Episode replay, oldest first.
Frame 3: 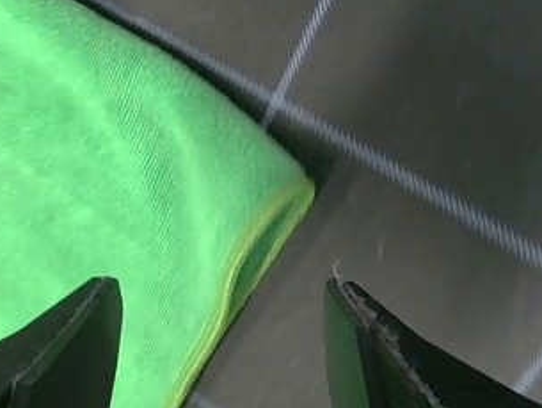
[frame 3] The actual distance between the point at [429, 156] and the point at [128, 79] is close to 9.5 centimeters.
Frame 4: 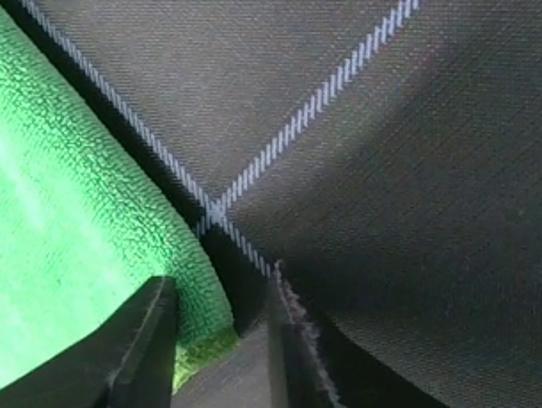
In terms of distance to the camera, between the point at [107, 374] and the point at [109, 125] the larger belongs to the point at [109, 125].
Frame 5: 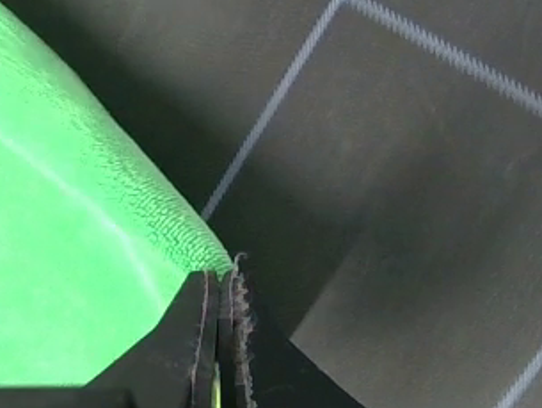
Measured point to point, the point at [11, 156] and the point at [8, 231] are 2.6 centimeters apart.
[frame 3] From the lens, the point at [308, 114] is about 20.9 centimeters away.
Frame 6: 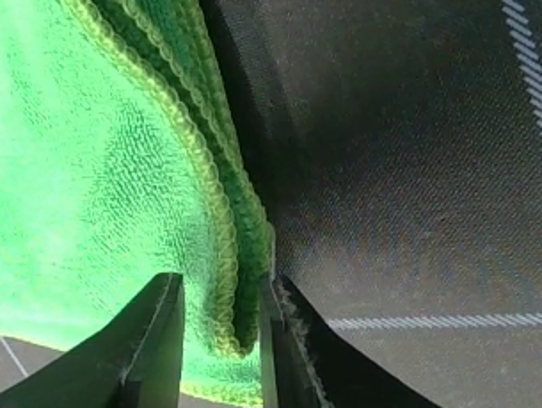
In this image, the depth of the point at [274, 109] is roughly 14.5 centimeters.
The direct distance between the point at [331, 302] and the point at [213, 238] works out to 3.5 centimeters.
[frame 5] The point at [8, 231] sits 23.7 centimeters from the camera.
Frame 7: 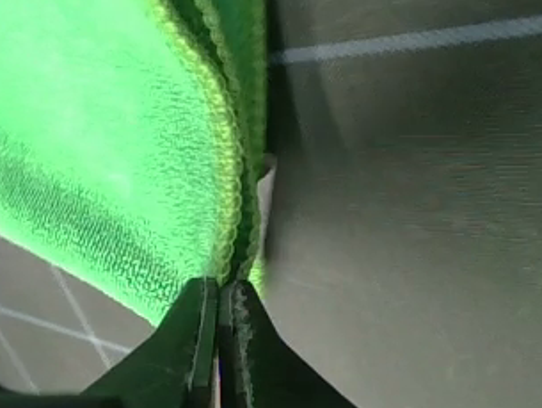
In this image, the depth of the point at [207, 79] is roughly 13.2 centimeters.
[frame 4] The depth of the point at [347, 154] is 13.6 centimeters.
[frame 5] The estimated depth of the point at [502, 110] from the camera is 19.7 centimeters.
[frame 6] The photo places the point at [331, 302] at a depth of 16.6 centimeters.
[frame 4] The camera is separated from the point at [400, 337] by 14.2 centimeters.
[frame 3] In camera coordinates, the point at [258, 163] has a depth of 20.2 centimeters.
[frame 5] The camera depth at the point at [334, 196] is 20.9 centimeters.
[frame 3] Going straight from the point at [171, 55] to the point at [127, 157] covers 3.6 centimeters.
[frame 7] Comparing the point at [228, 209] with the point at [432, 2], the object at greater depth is the point at [228, 209].
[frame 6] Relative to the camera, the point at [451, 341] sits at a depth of 15.5 centimeters.
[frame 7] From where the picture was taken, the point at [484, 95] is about 11.9 centimeters away.
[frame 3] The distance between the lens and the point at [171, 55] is 22.1 centimeters.
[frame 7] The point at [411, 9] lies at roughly 11.7 centimeters from the camera.
